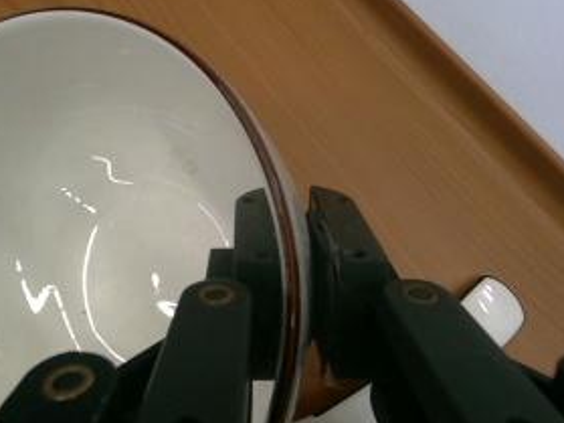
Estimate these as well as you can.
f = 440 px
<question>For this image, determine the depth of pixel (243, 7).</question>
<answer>16.6 centimeters</answer>
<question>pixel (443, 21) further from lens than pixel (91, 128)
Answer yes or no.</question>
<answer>yes</answer>
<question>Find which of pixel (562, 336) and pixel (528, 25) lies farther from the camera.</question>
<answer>pixel (528, 25)</answer>
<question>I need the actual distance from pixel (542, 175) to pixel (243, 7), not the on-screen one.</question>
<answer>12.0 centimeters</answer>
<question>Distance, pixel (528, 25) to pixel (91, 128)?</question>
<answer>15.6 centimeters</answer>
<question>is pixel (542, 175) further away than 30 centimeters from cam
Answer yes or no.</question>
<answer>no</answer>
